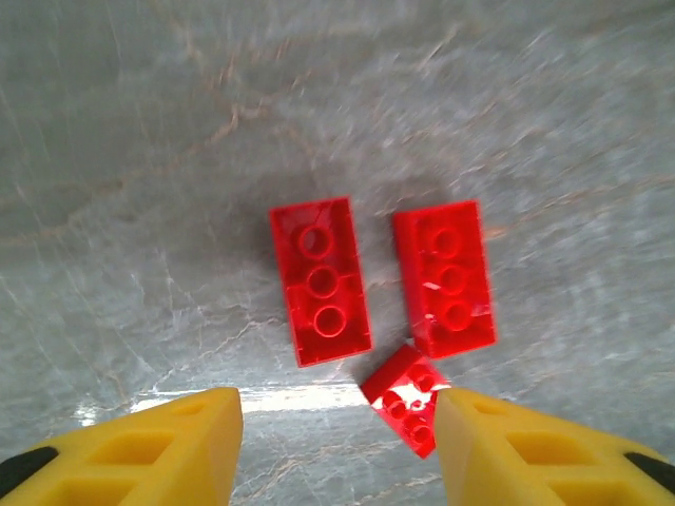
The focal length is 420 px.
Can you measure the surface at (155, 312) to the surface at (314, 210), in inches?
Approximately 3 inches.
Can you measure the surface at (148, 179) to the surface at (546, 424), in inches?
Approximately 6 inches.
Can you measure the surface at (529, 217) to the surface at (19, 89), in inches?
Approximately 9 inches.
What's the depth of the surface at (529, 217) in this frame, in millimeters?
It's about 206 millimeters away.
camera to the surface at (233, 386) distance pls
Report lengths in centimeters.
18 centimeters, roughly.
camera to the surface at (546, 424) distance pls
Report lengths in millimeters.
It's roughly 72 millimeters from the lens.
